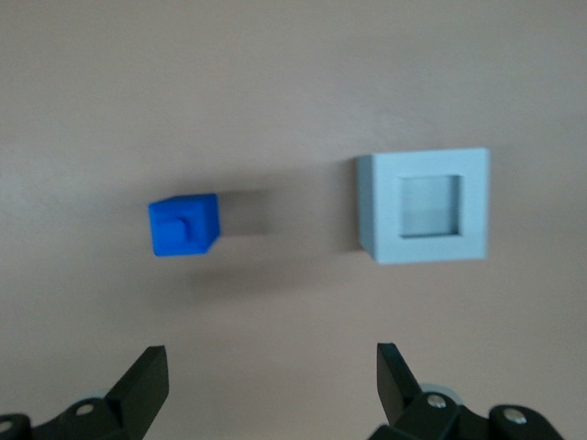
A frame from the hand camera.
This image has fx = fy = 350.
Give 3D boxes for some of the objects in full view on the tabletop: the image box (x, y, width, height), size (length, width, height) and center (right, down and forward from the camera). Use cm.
1. blue block: [357, 148, 133, 116]; [9.4, 8.8, 7.8]; [10.8, -1.6, 31.7] cm
2. blue block: [149, 193, 71, 64]; [4.7, 4.7, 7.1]; [-9.4, 0.1, 32.5] cm

